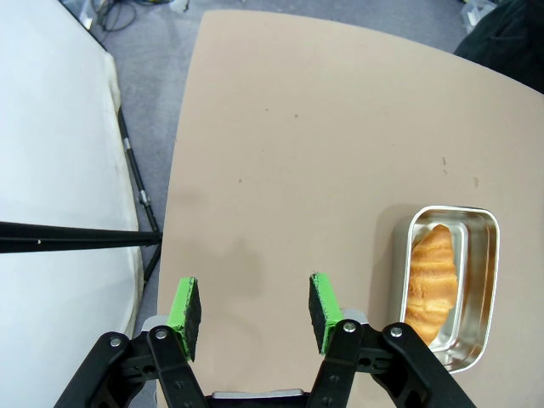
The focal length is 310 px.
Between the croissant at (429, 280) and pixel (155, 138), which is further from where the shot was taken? pixel (155, 138)
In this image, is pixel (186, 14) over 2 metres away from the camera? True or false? false
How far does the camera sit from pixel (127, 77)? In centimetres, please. 123 centimetres
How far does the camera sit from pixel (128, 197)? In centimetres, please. 113 centimetres
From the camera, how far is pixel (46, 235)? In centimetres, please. 45 centimetres
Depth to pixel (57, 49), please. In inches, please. 31 inches
